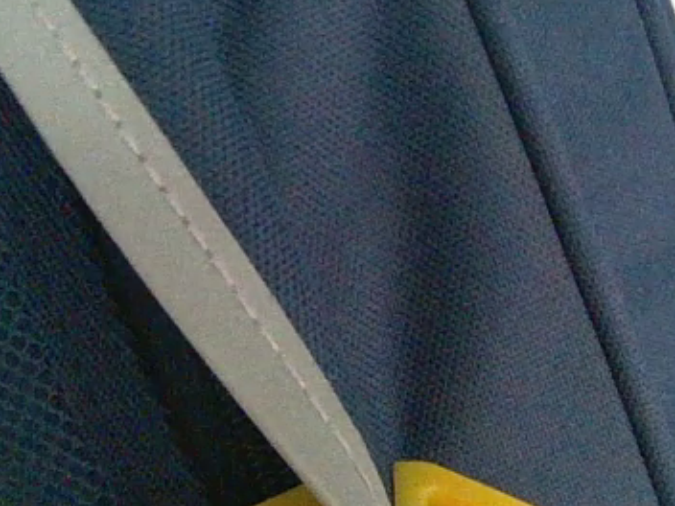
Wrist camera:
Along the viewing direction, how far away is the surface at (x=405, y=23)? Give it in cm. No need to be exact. The depth is 11 centimeters.
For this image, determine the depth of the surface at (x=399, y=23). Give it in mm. It's 108 millimeters away.
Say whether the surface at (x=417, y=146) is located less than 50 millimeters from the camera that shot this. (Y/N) N
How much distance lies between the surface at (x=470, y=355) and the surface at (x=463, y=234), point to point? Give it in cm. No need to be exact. My estimate is 2 centimeters.
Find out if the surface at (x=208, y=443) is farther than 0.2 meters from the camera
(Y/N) N
